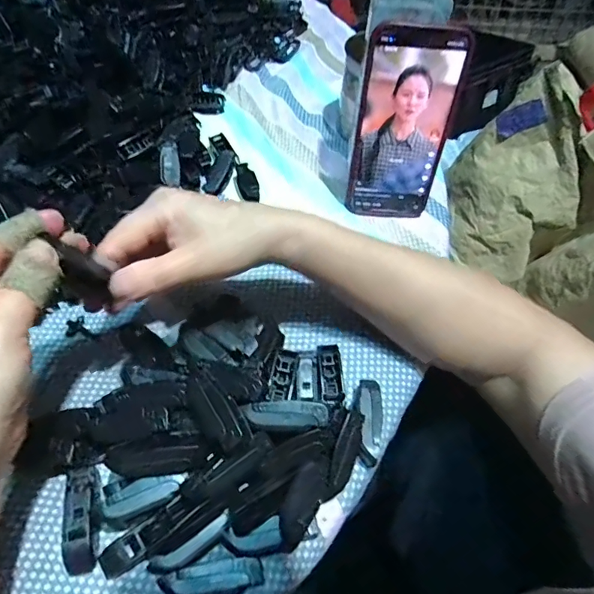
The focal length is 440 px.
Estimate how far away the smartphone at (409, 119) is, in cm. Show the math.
Opposite edges: (422, 24), (392, 217)
Physical span across the view ≈ 16.2 cm
Span in pixels = √((422 - 392)² + (217 - 24)²) = 195 px
Distance = focal length · physical span / span in pixels = 440 · 16.2 / 195 = 36.6 cm
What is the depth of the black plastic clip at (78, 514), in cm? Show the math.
Opposite edges: (82, 467), (79, 575)
Physical span across the view ≈ 6.2 cm
Span in pixels = √((82 - 79)² + (575 - 467)²) = 108 px
Distance = focal length · physical span / span in pixels = 440 · 6.2 / 108 = 25.3 cm
